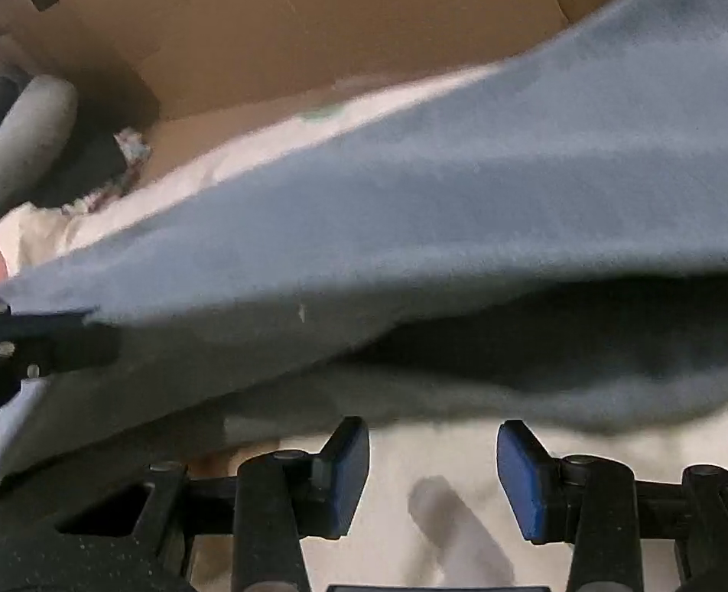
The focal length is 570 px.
What's the distance between point (716, 453) and point (626, 549)? In mm, please. -> 97
Hey, which is nearer the camera, point (238, 439) or point (632, 590)? -> point (632, 590)
What is the depth value of point (461, 414)? In mm, please. -> 182
Estimate the camera's range to point (587, 509). In mm, please. -> 76
